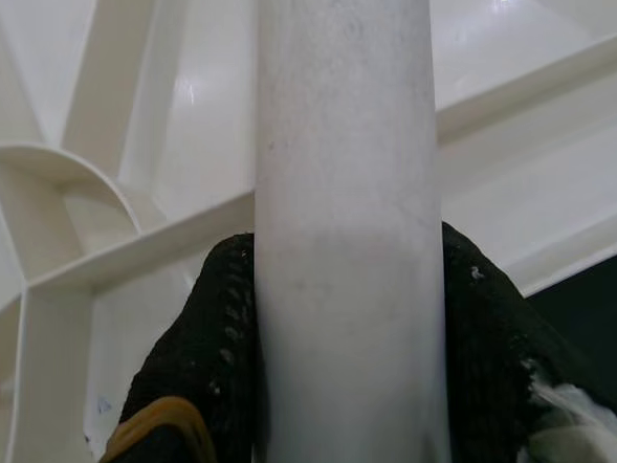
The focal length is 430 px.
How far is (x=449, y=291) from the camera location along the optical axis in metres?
0.076

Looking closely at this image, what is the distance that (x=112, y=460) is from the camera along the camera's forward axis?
0.172 feet

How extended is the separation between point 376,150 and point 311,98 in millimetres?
14

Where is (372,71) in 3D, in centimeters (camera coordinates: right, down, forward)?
(1.1, -2.8, 7.2)

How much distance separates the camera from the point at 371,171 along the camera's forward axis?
7.0 cm

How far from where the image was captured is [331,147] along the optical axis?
70mm

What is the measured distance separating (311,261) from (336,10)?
44mm

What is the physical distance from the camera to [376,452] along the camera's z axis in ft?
0.214

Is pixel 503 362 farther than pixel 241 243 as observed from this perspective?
No

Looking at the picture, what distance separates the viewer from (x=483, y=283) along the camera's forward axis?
7.1cm

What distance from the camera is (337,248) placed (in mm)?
68

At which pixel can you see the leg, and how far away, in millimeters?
(342, 130), 70 millimeters

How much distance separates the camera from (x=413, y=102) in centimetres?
7.5

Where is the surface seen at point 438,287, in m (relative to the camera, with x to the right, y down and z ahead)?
(0.023, 0.010, 0.074)

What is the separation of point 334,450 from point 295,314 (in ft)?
0.071

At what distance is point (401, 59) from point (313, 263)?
1.56 inches
